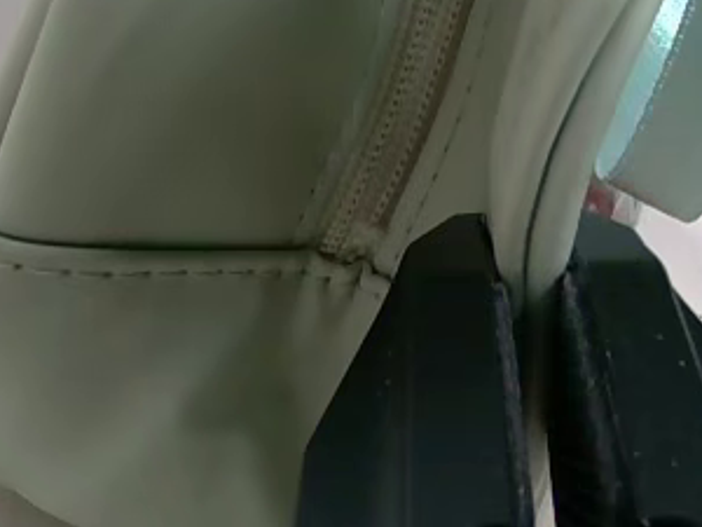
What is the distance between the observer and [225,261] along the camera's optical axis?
0.111 meters

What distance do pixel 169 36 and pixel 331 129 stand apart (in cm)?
2.1

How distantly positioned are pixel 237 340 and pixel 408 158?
0.032 meters

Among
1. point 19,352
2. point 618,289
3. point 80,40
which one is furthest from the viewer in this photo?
point 19,352

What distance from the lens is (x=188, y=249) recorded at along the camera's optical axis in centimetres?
11.0

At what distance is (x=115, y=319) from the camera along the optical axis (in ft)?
0.370

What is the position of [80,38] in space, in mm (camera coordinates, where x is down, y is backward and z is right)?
(-23, -96, -28)

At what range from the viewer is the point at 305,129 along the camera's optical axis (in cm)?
10.7

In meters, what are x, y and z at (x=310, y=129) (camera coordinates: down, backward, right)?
(-0.016, -0.107, -0.005)

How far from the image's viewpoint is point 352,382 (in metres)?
0.067

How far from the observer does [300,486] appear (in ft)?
0.209

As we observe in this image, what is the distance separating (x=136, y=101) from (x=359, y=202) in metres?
0.027

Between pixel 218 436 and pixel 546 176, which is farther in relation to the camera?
pixel 218 436

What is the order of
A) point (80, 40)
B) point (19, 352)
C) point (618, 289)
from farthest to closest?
point (19, 352), point (80, 40), point (618, 289)

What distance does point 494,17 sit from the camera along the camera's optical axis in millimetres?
95

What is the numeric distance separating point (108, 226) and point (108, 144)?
10 mm

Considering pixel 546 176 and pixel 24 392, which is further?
pixel 24 392

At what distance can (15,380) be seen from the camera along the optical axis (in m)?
0.124

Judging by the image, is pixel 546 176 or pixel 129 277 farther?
pixel 129 277

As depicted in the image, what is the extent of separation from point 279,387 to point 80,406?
0.086 ft

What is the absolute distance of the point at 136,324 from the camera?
11.3 centimetres

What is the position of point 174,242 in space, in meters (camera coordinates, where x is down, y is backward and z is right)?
(-0.003, -0.110, -0.020)
